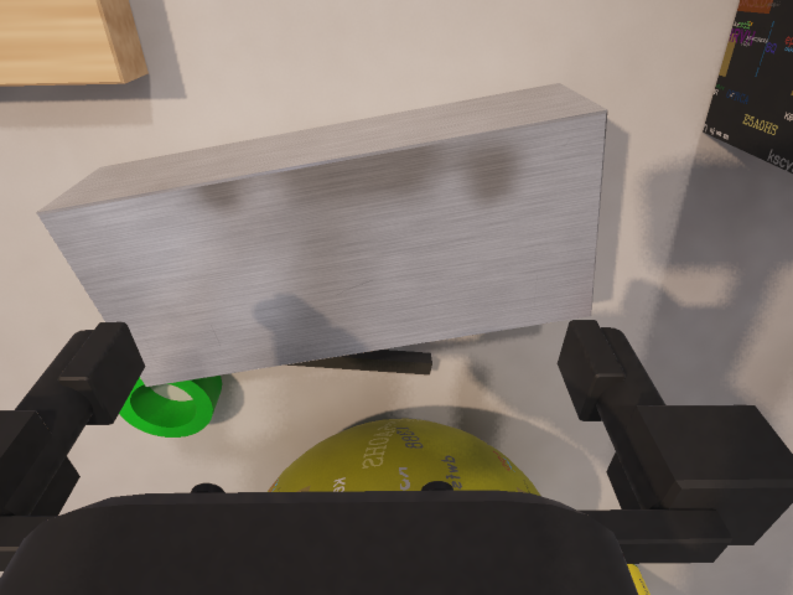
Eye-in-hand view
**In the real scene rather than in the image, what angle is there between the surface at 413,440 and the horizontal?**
72 degrees

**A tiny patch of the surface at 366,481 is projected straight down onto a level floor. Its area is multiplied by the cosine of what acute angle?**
89 degrees

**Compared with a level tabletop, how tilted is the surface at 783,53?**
90 degrees

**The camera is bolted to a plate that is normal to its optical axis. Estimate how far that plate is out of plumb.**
56 degrees

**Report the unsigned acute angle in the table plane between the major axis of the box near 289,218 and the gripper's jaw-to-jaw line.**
10 degrees

